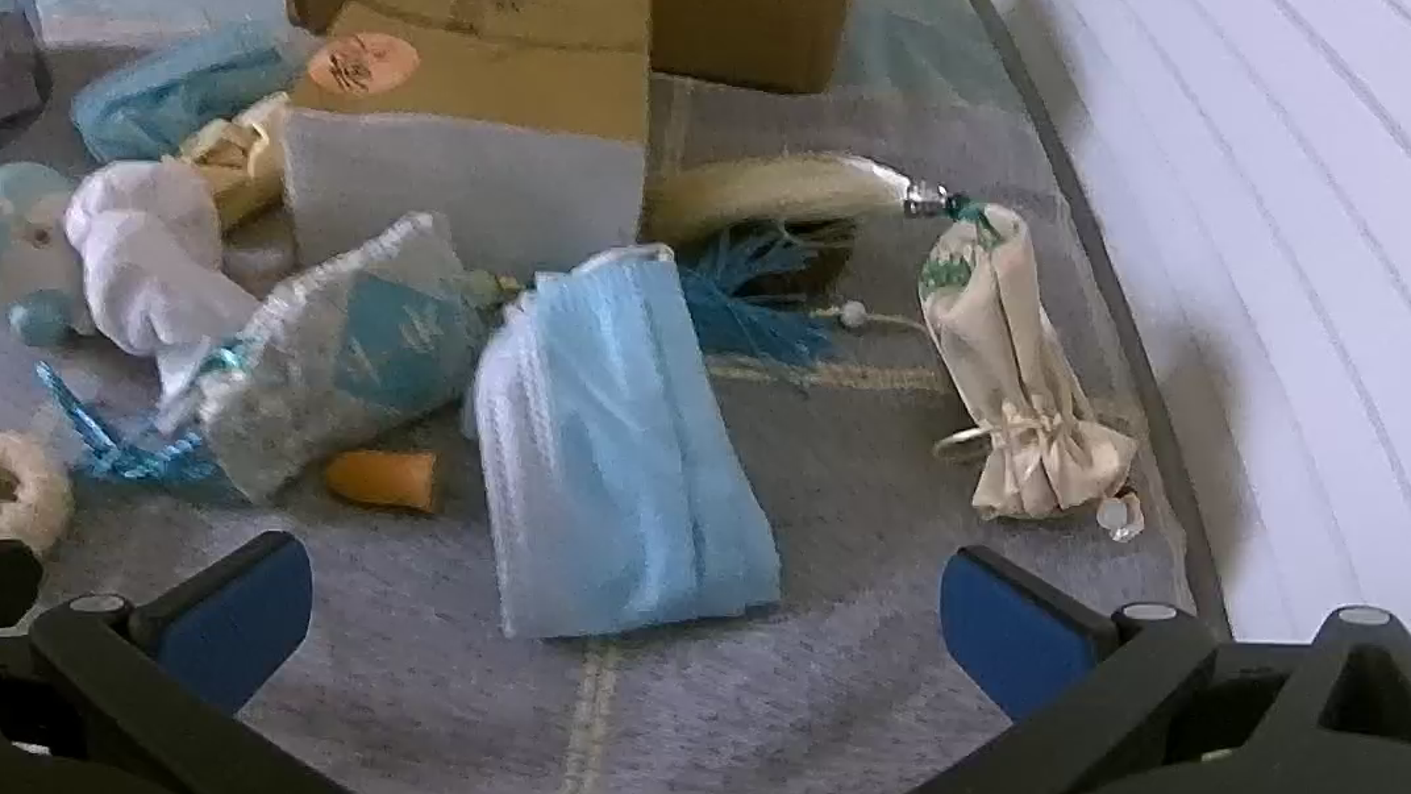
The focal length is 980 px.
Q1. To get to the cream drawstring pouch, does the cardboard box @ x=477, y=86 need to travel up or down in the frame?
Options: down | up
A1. down

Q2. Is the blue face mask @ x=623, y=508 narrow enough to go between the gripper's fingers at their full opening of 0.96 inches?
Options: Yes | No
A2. No

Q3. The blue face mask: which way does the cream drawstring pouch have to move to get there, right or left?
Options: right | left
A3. left

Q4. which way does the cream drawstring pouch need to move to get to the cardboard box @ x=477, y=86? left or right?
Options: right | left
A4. left

